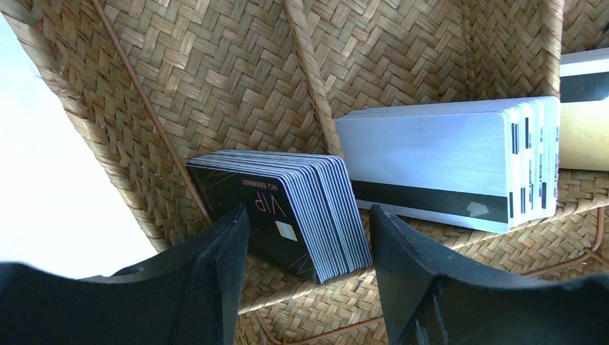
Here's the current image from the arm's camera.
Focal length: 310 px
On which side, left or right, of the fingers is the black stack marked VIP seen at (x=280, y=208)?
left
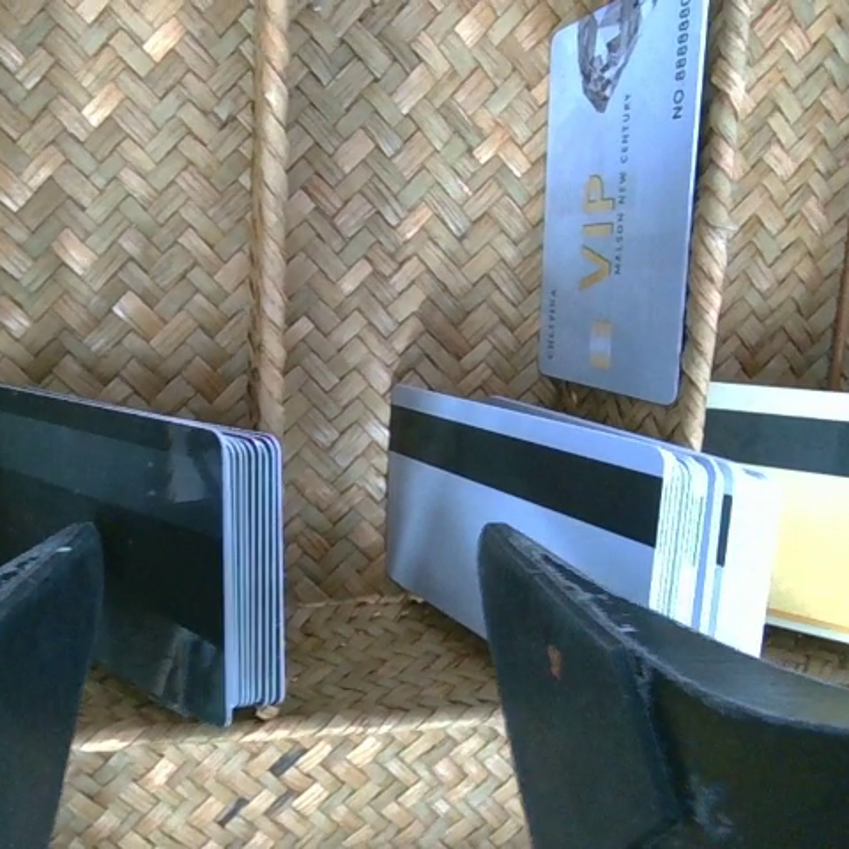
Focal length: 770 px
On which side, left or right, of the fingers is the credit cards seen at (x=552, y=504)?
right
